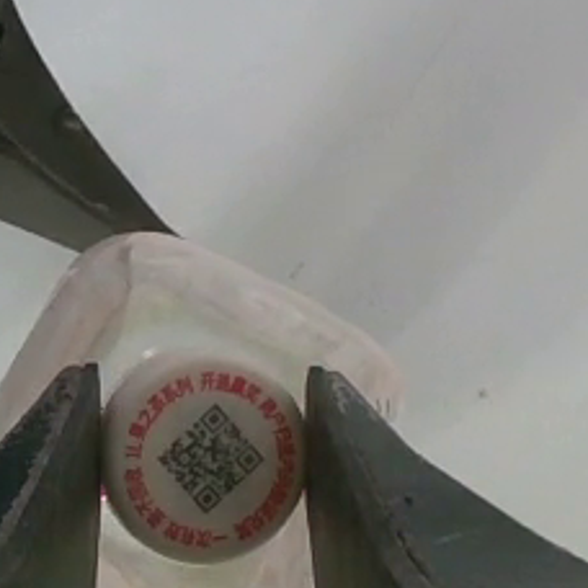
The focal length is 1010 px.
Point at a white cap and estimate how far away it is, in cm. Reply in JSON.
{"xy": [199, 455], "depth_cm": 13.7}
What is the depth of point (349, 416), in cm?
12.0
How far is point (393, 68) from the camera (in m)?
0.54
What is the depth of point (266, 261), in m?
0.50
